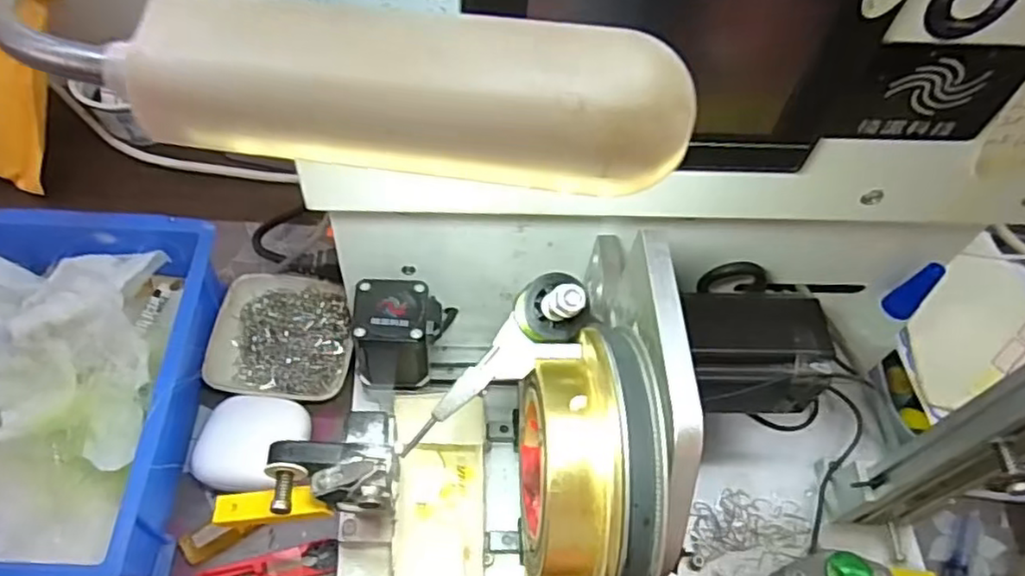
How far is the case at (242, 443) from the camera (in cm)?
42.5
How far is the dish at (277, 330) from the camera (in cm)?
47.4
